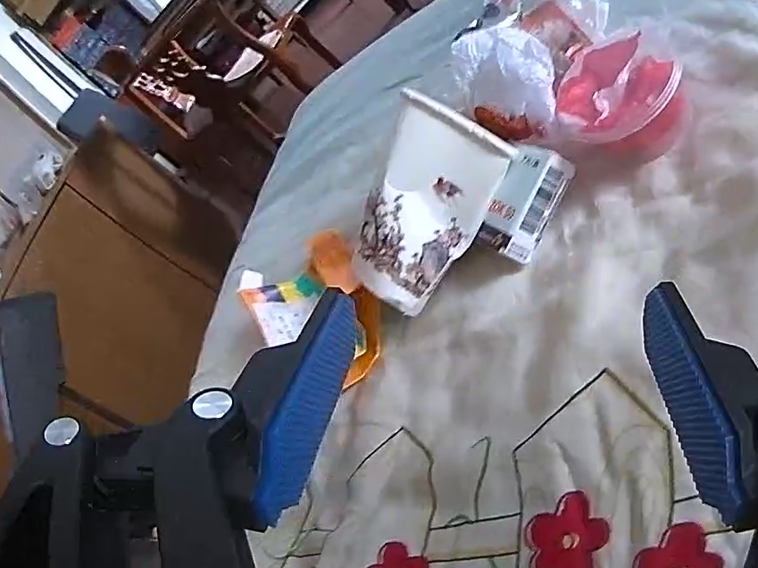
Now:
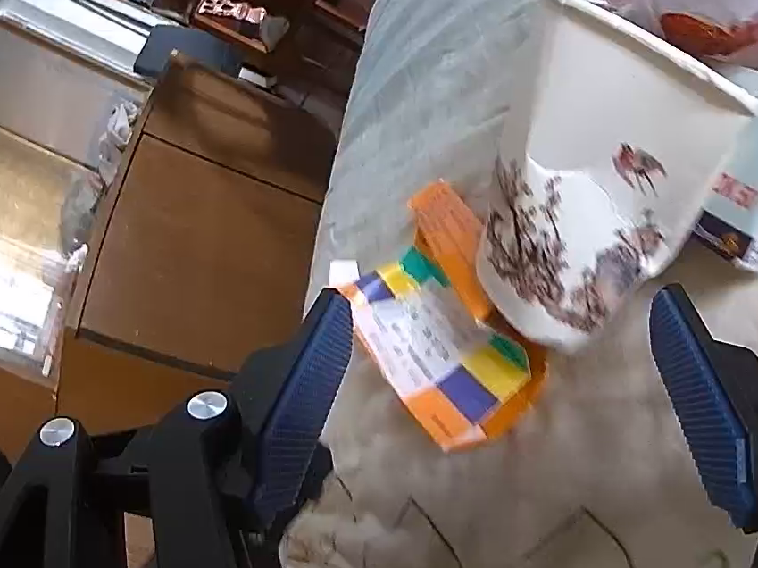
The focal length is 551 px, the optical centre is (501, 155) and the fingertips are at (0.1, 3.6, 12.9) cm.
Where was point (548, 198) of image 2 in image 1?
[395, 207]
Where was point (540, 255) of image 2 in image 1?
[388, 241]
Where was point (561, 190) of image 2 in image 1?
[402, 202]
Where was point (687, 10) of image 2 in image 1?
[487, 105]
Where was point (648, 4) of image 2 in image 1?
[468, 101]
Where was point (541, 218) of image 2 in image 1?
[390, 219]
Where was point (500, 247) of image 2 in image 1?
[366, 241]
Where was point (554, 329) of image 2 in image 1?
[396, 291]
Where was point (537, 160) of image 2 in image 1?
[390, 184]
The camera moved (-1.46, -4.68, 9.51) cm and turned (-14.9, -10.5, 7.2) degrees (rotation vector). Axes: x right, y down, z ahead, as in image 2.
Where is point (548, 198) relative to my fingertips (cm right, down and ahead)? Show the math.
In image 1: (395, 207)
Lens distortion: small
Corrected for the turn = (395, 207) rotated by (14.9, 10.5, -7.2) degrees = (495, 70)
Shift in y = 70 - 198 = -128 px
Pixels from centre = 70 - 155 = -85 px
Depth = (focal length * move down - pixels from centre * move ahead) / shift = (551 * (-4.68) - (-85) * 9.51) / (-128) = (-2578.68 - (-808.35)) / (-128) = -1770.33 / (-128) = 13.8 cm
Right of the camera = (x - centre x) * depth / focal length = (548 - 501) * 13.8 / 551 = 1.2 cm
Down from the camera = (y - centre y) * depth / focal length = (198 - 155) * 13.8 / 551 = 1.1 cm
Offset = (right, down, depth) - fingertips = (1.2, 1.1, 13.8) - (0.1, 3.6, 12.9) = (1.1, -2.5, 0.9) cm
Between the fingers? no
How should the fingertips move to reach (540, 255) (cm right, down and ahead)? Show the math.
In image 1: (388, 241)
Lens distortion: small
Corrected for the turn = (388, 241) rotated by (14.9, 10.5, -7.2) degrees = (494, 103)
Shift in y = 103 - 255 = -152 px
Pixels from centre = 103 - 155 = -52 px
Depth = (focal length * move down - pixels from centre * move ahead) / shift = (551 * (-4.68) - (-52) * 9.51) / (-152) = (-2578.68 - (-494.52)) / (-152) = -2084.16 / (-152) = 13.7 cm
Right of the camera = (x - centre x) * depth / focal length = (540 - 501) * 13.7 / 551 = 1.0 cm
Down from the camera = (y - centre y) * depth / focal length = (255 - 155) * 13.7 / 551 = 2.5 cm
Offset = (right, down, depth) - fingertips = (1.0, 2.5, 13.7) - (0.1, 3.6, 12.9) = (0.9, -1.1, 0.8) cm
Between the fingers? maybe
